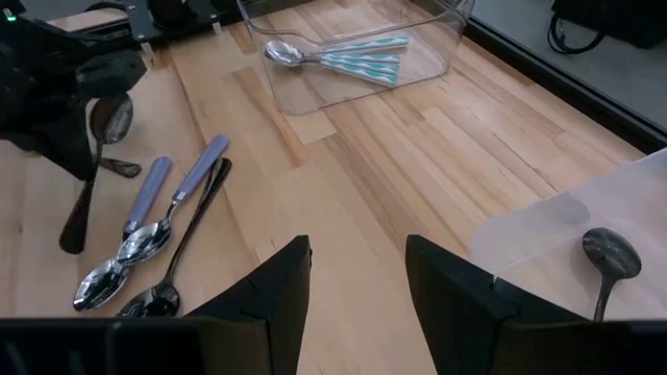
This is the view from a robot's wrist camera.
Q: If the dark spoon at pixel x=612, y=254 were picked up and set down right beside the light-blue handle at pixel x=390, y=42, would it have moved mostly toward the camera or away from the camera?
A. away from the camera B. toward the camera
A: A.
Q: Would `dist(the light-blue handle at pixel x=390, y=42) > dist(the dark spoon at pixel x=612, y=254)` evaluate to true, with dist measured from the camera?
A. yes B. no
A: A.
Q: If the robot must leave behind whichever item appears nearer the bottom of the photo, which of the dark spoon at pixel x=612, y=254 or the light-blue handle at pixel x=390, y=42 does it take?
A. the light-blue handle B. the dark spoon
A: A.
Q: If the image were spun a whole turn in its own plane, would the light-blue handle at pixel x=390, y=42 lie to the right or left of the dark spoon at pixel x=612, y=254?
A. right B. left
A: B.
